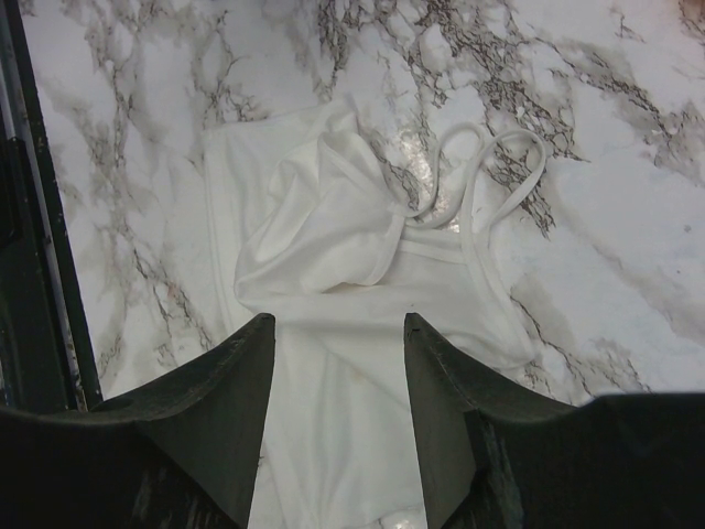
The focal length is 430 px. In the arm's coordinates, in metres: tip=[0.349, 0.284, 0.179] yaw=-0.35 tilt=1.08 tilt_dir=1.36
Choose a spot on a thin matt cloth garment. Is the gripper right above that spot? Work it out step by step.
Thin matt cloth garment: pixel (316, 247)
Going straight down, the gripper lands at: (404, 336)
Gap right in the image ≈ -0.053 m
Gap up in the image ≈ 0.060 m
Image right, in the arm's axes = (cos(yaw), sin(yaw)) = (cos(-0.35), sin(-0.35)) = (0.939, -0.343)
Image up, in the arm's axes = (-sin(yaw), cos(yaw)) = (0.343, 0.939)
Move = gap right * image right + gap up * image up = -0.053 * (0.939, -0.343) + 0.060 * (0.343, 0.939) = (-0.029, 0.075) m
Goal = tip + move = (0.349, 0.284) + (-0.029, 0.075) = (0.320, 0.359) m
Length of the move = sqrt((-0.029)^2 + 0.075^2) = 0.080 m
Lined up (within 0.02 m)? 0.080 >= 0.02, so no
